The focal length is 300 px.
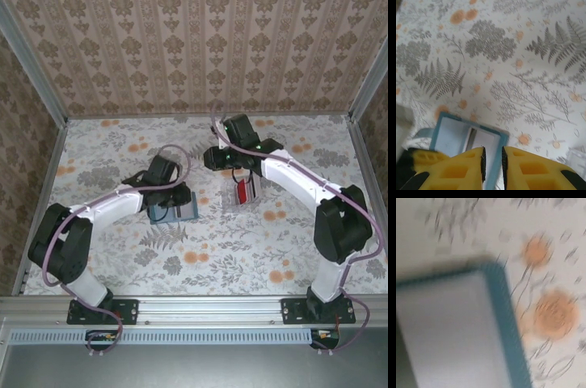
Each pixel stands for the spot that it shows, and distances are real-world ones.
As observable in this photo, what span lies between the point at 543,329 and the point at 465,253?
61 mm

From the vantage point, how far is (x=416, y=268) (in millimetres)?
152

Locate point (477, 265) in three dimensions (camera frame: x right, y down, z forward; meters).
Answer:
(-0.007, -0.014, 0.162)

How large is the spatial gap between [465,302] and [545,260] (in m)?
0.06

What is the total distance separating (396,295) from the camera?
0.460 ft

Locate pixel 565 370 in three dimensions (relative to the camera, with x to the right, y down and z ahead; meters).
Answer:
(0.045, 0.047, 0.175)

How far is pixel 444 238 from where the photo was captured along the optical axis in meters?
0.16

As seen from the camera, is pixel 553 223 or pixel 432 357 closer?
pixel 432 357

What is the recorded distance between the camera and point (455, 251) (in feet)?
0.52

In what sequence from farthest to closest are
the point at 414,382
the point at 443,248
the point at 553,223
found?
the point at 553,223, the point at 443,248, the point at 414,382

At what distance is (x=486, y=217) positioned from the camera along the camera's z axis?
16.5 centimetres

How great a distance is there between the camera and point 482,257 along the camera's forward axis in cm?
16.3

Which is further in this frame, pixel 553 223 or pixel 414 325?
pixel 553 223

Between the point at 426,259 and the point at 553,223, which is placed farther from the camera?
the point at 553,223

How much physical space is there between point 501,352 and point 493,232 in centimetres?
6.4

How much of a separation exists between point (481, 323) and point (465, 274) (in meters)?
0.03

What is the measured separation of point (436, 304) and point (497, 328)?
0.03 metres

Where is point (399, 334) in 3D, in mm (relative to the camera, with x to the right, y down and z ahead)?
(-40, 19, 138)

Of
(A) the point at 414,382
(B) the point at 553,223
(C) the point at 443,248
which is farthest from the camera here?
(B) the point at 553,223

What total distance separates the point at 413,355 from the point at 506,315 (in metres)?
0.05

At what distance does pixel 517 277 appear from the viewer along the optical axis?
0.554ft

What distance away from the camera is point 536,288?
17.2cm

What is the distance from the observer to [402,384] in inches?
5.34
